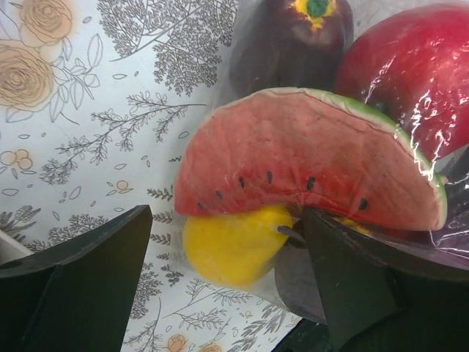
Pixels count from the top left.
### Measure longest side of the watermelon slice @ (302,147).
In the real world, the longest dimension of the watermelon slice @ (302,147) is about 11.7 cm.

### How wide should I open the fingers to get around the watermelon slice @ (302,147)?
The watermelon slice @ (302,147) is approximately 5.4 cm in width.

### Which lies at a shorter distance from the camera: the watermelon slice @ (302,147) or the yellow lemon @ (231,249)?
Comparing how far the watermelon slice @ (302,147) and the yellow lemon @ (231,249) are from the camera, the nearer is the watermelon slice.

